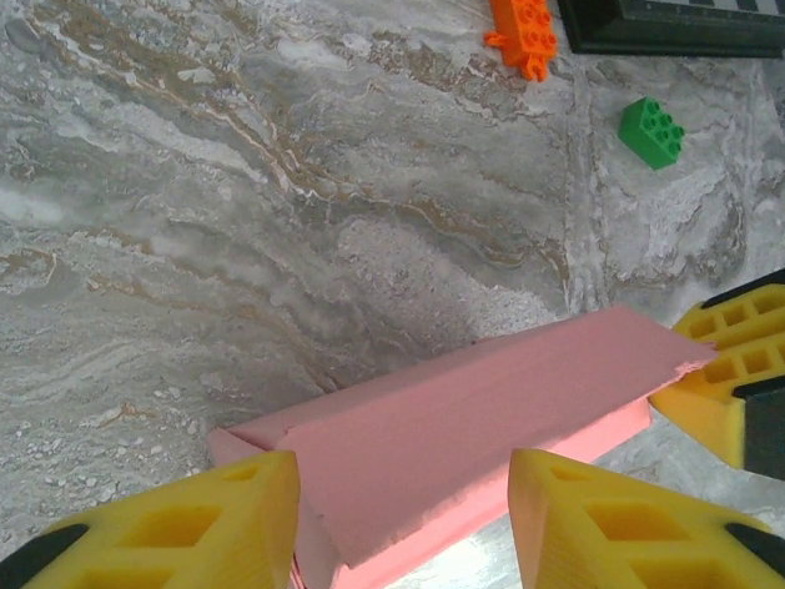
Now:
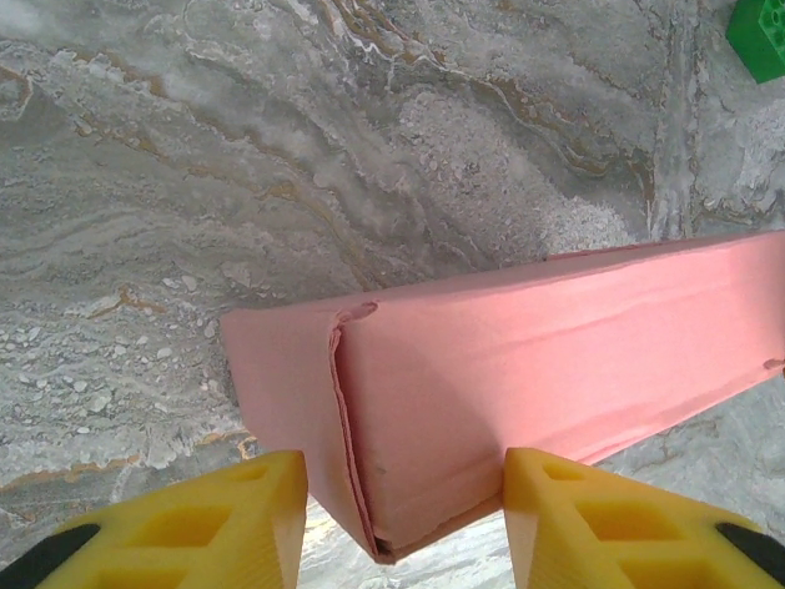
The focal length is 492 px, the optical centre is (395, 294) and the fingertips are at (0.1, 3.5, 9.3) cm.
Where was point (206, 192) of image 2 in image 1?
[185, 321]
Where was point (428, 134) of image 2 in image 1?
[362, 252]
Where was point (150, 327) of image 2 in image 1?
[145, 430]
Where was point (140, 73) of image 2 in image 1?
[133, 238]
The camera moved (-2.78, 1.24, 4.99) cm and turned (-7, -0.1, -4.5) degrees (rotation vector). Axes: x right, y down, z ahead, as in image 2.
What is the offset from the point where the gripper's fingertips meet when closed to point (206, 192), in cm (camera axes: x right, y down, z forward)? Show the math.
In image 1: (185, 321)
Lens distortion: small
With the camera's turn undone = (185, 321) rotated by (7, 0.1, 4.5) degrees = (186, 244)
Disparity in y = 244 - 192 = 52 px
Pixels from centre = 244 - 294 = -50 px
Depth = (focal length · move down - pixels from centre · move ahead) / disparity = (492 · 1.24 - (-50) · 4.99) / 52 = (610.08 - (-249.5)) / 52 = 859.58 / 52 = 16.5 cm
Right of the camera = (x - centre x) · depth / focal length = (206 - 395) · 16.5 / 492 = -6.3 cm
Down from the camera = (y - centre y) · depth / focal length = (192 - 294) · 16.5 / 492 = -3.4 cm
From the fingertips = (right, down, depth) - fingertips = (-6.3, -3.4, 16.5) - (0.1, 3.5, 9.3) = (-6.4, -6.9, 7.2) cm
Is that point where the fingertips would close? no
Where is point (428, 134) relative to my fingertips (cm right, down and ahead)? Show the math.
In image 1: (362, 252)
Lens distortion: small
With the camera's turn undone = (362, 252) rotated by (7, 0.1, 4.5) degrees = (368, 188)
Disparity in x = 368 - 428 = -60 px
Pixels from centre = 368 - 395 = -27 px
Depth = (focal length · move right - pixels from centre · move ahead) / disparity = (492 · (-2.78) - (-27) · 4.99) / (-60) = (-1367.76 - (-134.73)) / (-60) = -1233.03 / (-60) = 20.6 cm
Right of the camera = (x - centre x) · depth / focal length = (428 - 395) · 20.6 / 492 = 1.4 cm
Down from the camera = (y - centre y) · depth / focal length = (134 - 294) · 20.6 / 492 = -6.7 cm
From the fingertips = (right, down, depth) - fingertips = (1.4, -6.7, 20.6) - (0.1, 3.5, 9.3) = (1.3, -10.2, 11.3) cm
Is that point where the fingertips would close? no
